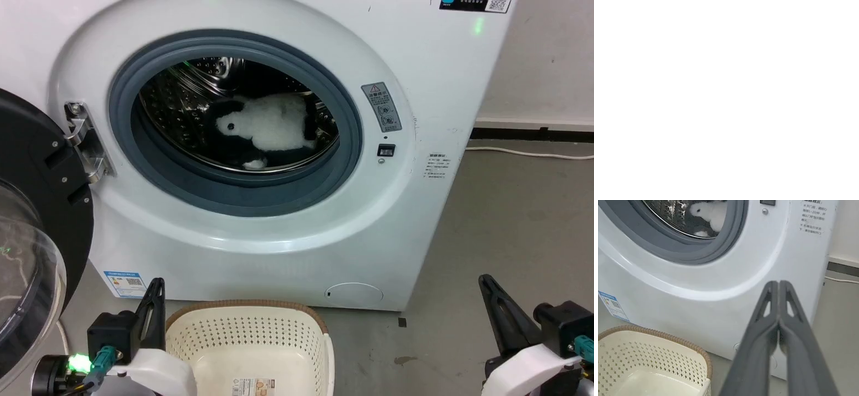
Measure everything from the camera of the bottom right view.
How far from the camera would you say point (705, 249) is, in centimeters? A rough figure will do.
Looks like 42 cm.
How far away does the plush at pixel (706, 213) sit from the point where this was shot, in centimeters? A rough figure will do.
The camera is 60 cm from the plush at pixel (706, 213).
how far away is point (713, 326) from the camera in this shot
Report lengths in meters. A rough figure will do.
0.55 m, roughly.
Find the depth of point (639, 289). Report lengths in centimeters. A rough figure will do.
Maybe 60 cm.
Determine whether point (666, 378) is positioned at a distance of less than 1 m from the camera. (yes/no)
yes
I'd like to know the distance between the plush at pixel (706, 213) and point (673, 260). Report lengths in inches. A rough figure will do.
roughly 7 in
